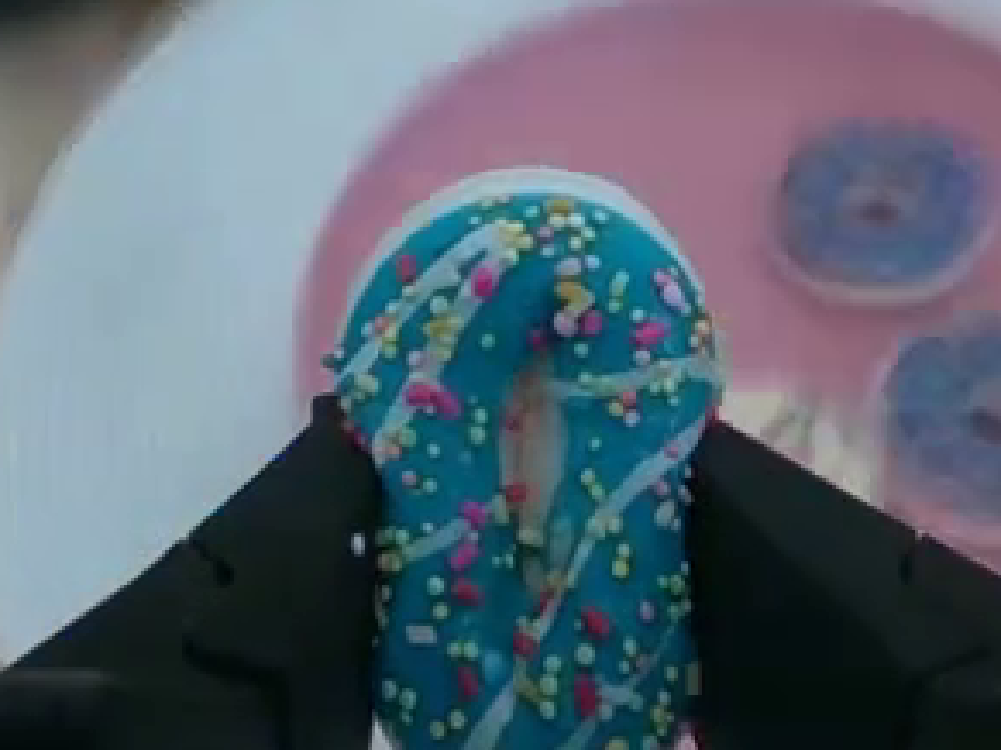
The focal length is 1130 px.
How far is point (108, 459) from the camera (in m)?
0.276
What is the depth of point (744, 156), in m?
0.270
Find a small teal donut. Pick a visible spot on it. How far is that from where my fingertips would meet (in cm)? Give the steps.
Where the fingertips would meet: pixel (514, 445), depth: about 10.9 cm
Small teal donut: pixel (528, 290), depth: about 8.9 cm
Ahead = object depth - fingertip depth = 8.9 - 10.9 = -2.0 cm
Right of the fingertips: about -0.1 cm
Down from the fingertips: about -1.6 cm
Distance = sqrt(ahead^2 + right^2 + down^2) = sqrt((-2.0)^2 + (-0.1)^2 + (-1.6)^2) = 2.6 cm
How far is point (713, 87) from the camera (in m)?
0.282
